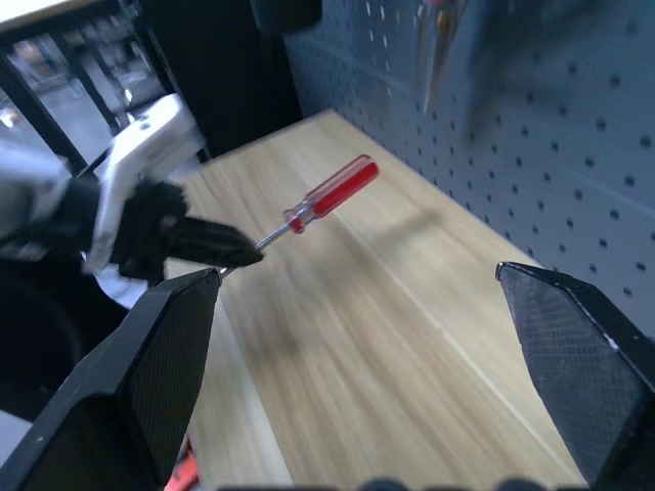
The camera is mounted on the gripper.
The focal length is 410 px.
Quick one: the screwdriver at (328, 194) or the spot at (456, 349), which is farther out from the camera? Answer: The screwdriver at (328, 194).
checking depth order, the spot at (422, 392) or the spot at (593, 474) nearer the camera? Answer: The spot at (593, 474).
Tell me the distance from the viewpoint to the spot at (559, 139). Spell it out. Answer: Two hundred fifty-two millimetres.
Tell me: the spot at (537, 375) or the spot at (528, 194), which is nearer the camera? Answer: The spot at (537, 375).
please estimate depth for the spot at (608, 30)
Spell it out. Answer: One hundred ninety-six millimetres.
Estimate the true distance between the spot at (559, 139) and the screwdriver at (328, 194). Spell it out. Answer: One hundred sixty-five millimetres.
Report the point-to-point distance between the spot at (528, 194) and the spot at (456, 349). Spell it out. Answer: One hundred twenty-six millimetres.
